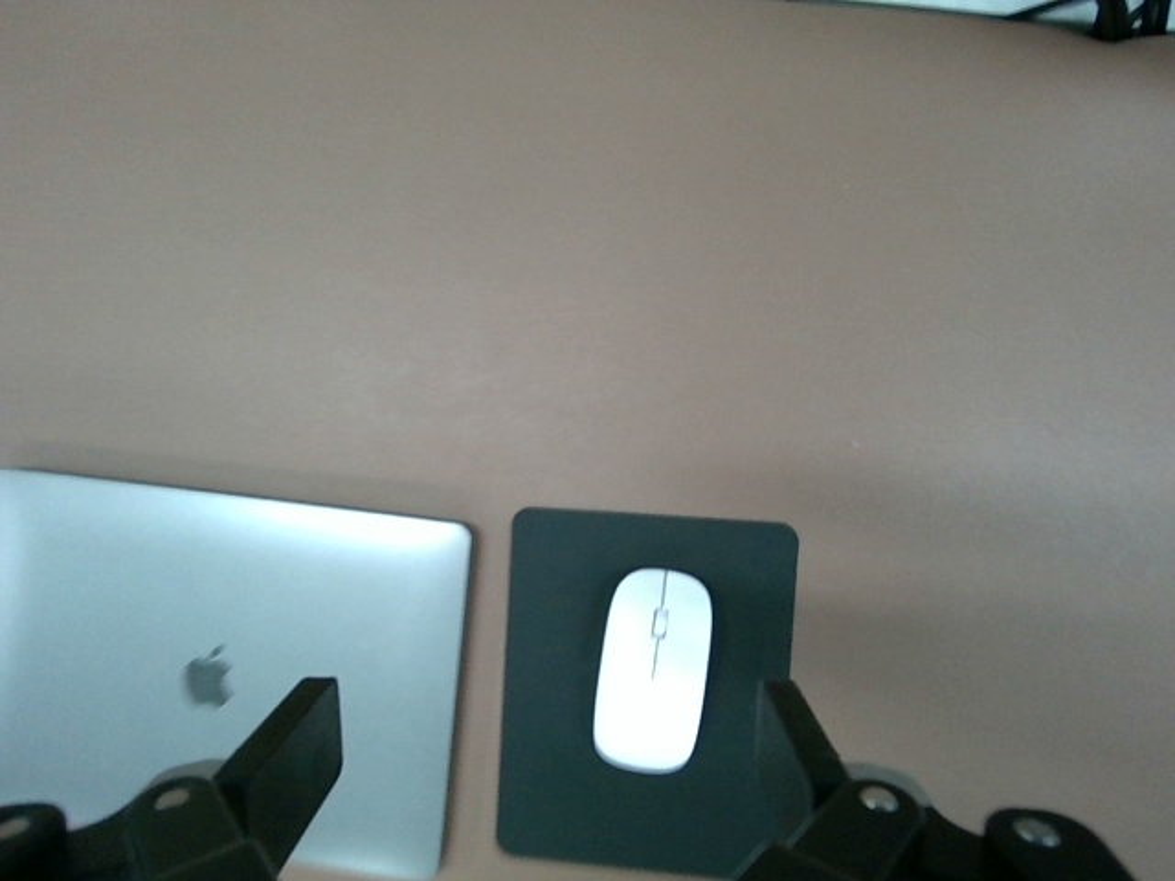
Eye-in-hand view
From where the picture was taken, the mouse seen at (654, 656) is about 393 millimeters away.
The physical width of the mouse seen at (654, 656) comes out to 58 millimeters.
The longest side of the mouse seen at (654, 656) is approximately 116 millimeters.
